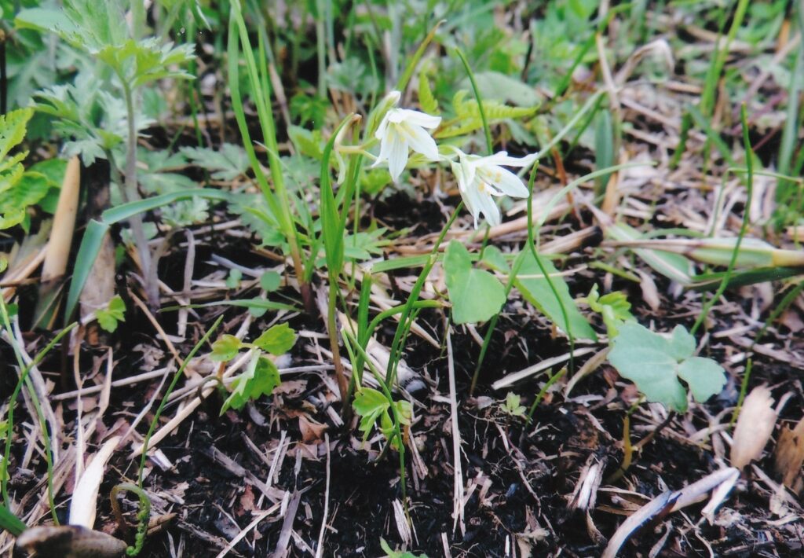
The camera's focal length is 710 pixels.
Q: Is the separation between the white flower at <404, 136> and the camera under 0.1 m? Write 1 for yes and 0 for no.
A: 0
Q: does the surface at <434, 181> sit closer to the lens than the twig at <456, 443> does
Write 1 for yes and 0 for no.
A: 0
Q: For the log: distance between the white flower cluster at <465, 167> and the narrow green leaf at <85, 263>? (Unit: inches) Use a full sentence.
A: The white flower cluster at <465, 167> and the narrow green leaf at <85, 263> are 4.1 in apart.
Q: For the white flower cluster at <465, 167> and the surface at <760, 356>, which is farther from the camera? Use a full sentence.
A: Looking at the white flower cluster at <465, 167> and the surface at <760, 356>, the one further back is the surface at <760, 356>.
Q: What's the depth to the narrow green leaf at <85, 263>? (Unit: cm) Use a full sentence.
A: Relative to the camera, the narrow green leaf at <85, 263> sits at a depth of 18.8 cm.
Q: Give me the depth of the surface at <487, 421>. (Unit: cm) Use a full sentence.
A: The distance from the camera to the surface at <487, 421> is 20.3 cm.
